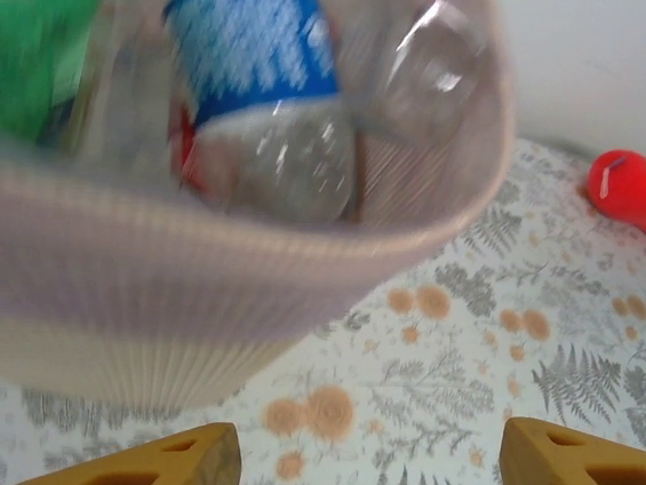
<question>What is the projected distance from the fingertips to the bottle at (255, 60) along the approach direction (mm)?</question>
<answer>94 mm</answer>
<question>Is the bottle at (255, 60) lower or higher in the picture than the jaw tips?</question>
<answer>Higher</answer>
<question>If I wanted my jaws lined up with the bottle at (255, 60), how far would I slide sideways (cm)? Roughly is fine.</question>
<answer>Left: 4 cm</answer>
